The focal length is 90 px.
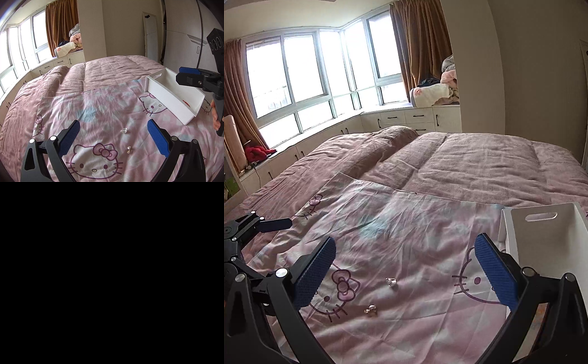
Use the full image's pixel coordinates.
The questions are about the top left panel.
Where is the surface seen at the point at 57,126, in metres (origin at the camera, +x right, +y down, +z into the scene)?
(-0.225, 0.123, 0.281)

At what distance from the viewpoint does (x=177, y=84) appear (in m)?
0.385

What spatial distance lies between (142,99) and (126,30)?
1.482 metres

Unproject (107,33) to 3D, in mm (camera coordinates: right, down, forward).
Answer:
(-87, -1075, 1181)

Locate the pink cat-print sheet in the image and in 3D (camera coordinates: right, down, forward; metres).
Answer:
(98, 106), at (-0.065, 0.043, 0.375)

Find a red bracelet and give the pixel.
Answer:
[185,103]

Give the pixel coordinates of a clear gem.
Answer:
(124, 130)

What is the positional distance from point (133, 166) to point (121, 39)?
5.524ft

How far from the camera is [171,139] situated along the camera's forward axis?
63mm

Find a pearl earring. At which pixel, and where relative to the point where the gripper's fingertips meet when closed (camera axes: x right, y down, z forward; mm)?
(129, 149), offset (54, 142, 115)

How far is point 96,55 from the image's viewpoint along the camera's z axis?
131.1 centimetres

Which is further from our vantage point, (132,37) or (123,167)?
(132,37)

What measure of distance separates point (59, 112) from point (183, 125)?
55.8 cm

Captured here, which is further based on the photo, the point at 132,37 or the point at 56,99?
the point at 132,37

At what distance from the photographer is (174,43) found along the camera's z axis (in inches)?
46.98

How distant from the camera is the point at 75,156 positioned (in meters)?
0.205

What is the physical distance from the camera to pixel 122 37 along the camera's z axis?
4.246ft

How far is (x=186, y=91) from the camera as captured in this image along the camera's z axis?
0.334 metres

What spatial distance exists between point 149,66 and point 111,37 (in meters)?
1.017

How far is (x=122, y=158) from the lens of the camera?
0.222 metres

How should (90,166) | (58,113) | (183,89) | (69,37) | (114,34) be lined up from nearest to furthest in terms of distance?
(90,166)
(58,113)
(183,89)
(114,34)
(69,37)
